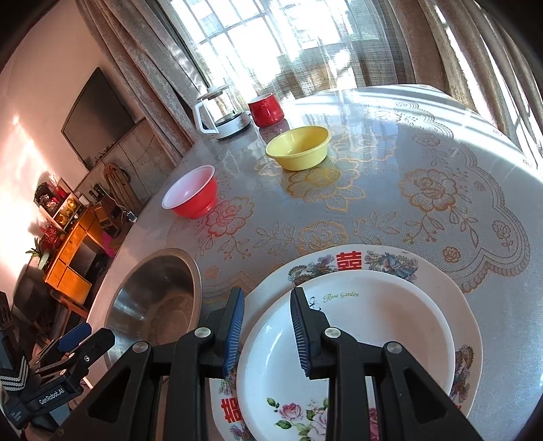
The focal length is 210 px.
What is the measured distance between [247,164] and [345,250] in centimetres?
32.7

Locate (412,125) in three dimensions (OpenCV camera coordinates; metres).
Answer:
(0.302, -0.230, 0.307)

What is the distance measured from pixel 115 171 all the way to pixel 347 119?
1877mm

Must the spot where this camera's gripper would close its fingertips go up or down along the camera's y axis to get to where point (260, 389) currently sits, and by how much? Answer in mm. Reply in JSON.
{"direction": "down", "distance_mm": 77}

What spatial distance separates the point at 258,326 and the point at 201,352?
0.086m

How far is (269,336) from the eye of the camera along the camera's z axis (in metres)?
0.148

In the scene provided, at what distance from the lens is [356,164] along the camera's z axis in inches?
11.41

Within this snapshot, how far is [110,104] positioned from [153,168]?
2.170ft

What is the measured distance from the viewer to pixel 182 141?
1123 millimetres

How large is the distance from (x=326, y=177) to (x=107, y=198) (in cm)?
225.5

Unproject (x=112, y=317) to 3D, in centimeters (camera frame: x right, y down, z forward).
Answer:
(-20.9, 11.0, 20.9)

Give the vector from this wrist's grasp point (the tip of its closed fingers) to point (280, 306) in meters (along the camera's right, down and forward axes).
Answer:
(0.009, 0.018, 0.025)

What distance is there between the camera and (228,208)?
0.340 metres

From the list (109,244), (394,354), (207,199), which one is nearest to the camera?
(394,354)

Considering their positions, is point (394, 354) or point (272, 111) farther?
point (272, 111)

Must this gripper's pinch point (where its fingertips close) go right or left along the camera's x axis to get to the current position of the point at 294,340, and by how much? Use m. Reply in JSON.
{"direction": "right", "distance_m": 0.020}

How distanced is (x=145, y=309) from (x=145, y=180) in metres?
1.651

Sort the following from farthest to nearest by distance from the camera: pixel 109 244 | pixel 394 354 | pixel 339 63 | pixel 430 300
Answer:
pixel 109 244
pixel 339 63
pixel 430 300
pixel 394 354

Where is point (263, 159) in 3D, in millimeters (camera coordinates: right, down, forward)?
(-7, -156, 407)

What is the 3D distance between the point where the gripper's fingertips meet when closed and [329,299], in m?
0.058

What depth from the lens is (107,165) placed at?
1.429 metres

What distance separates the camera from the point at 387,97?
438 mm

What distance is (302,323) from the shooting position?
0.287 feet

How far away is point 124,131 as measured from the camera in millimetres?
1146

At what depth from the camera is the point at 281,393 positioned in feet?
0.404

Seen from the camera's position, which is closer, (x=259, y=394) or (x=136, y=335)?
(x=259, y=394)

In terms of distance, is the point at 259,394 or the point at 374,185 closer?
the point at 259,394
